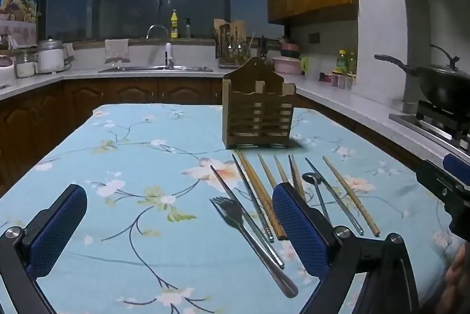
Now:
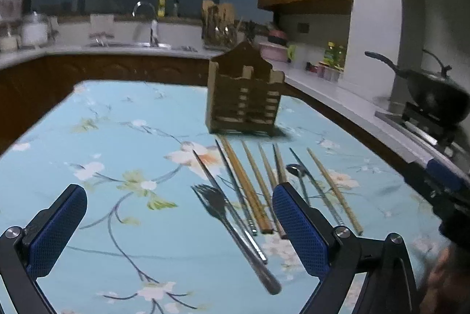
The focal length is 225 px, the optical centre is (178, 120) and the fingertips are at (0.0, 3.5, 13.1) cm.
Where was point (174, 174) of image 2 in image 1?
[192, 189]
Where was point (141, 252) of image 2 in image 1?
[161, 261]
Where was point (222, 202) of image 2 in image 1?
[239, 212]
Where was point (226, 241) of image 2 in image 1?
[244, 249]
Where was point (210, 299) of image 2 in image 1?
[228, 303]
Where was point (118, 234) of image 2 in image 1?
[139, 244]
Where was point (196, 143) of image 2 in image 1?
[213, 159]
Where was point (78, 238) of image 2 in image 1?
[100, 248]
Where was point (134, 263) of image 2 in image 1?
[154, 271]
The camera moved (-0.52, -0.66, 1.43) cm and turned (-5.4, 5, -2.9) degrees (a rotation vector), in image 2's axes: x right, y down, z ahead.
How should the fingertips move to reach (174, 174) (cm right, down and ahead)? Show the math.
Match in image 1: (192, 189)
Lens distortion: small
Without the rotation = (192, 189) rotated by (5.4, -5, 2.9) degrees = (169, 166)
Shift in y = 166 - 174 = -8 px, too small to triangulate
Estimated depth ≈ 30.7 cm
Right of the camera ≈ -0.5 cm
Down from the camera ≈ 7.6 cm
From the fingertips = (right, down, depth) - fingertips = (-0.5, 7.6, 30.7) - (0.0, 3.5, 13.1) = (-0.5, 4.1, 17.6) cm
If I closed now, would that point be between the fingertips? no
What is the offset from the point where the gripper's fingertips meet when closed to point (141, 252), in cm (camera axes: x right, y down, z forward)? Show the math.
Match in image 1: (161, 261)
Lens distortion: too large to triangulate
Estimated depth ≈ 18.2 cm
Right of the camera ≈ -3.4 cm
Down from the camera ≈ 12.4 cm
From the fingertips = (right, down, depth) - fingertips = (-3.4, 12.4, 18.2) - (0.0, 3.5, 13.1) = (-3.4, 8.9, 5.1) cm
If I closed now, would that point be between the fingertips? no
